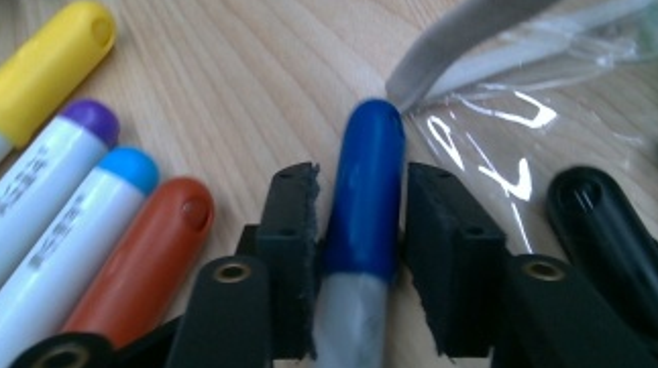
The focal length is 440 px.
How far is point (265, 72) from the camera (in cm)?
13.4
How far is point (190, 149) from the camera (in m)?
0.122
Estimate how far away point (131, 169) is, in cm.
10.6
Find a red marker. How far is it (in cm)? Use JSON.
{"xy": [121, 308], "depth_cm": 9.0}
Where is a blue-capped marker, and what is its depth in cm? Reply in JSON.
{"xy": [363, 218], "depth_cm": 8.9}
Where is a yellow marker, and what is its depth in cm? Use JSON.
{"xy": [7, 108], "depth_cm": 11.1}
